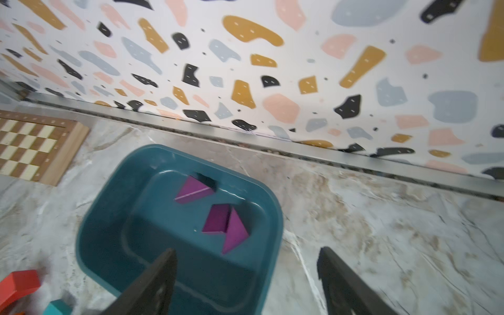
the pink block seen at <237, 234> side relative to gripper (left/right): left
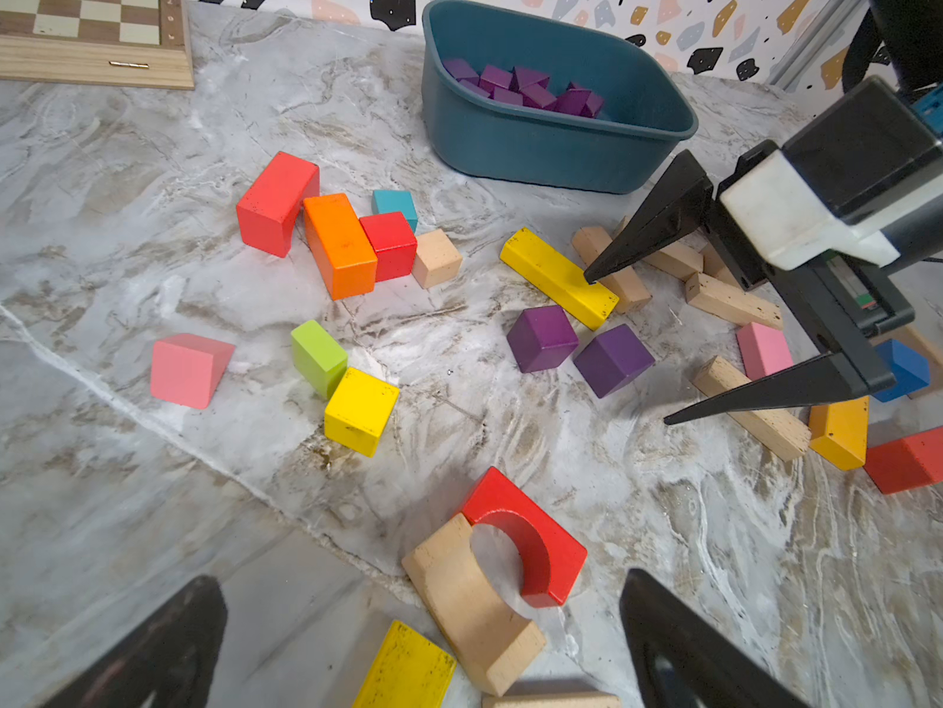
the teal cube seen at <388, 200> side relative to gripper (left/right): left
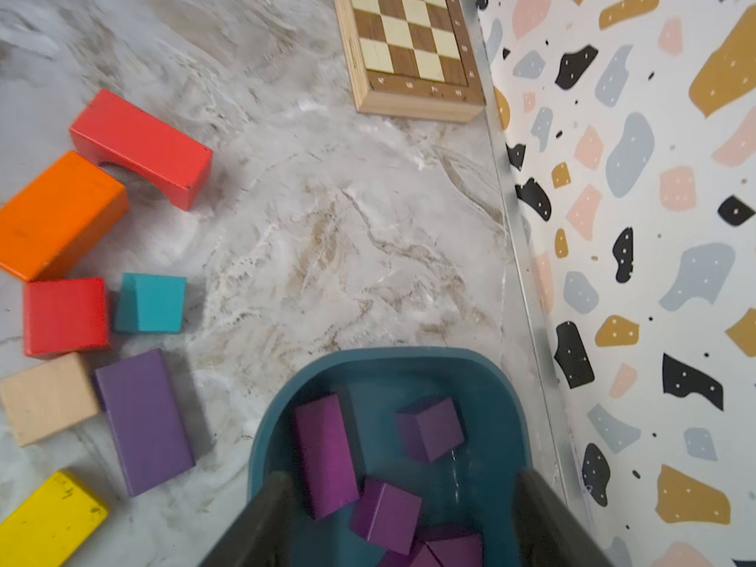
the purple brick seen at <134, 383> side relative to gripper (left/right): left
